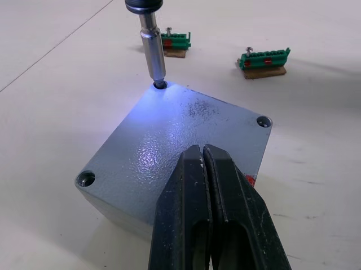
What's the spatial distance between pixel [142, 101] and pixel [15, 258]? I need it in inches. 4.6 inches
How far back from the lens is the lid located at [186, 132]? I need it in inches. 4.7 inches
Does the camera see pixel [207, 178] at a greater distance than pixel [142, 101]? No
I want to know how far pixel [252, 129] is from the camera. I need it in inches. 4.8 inches
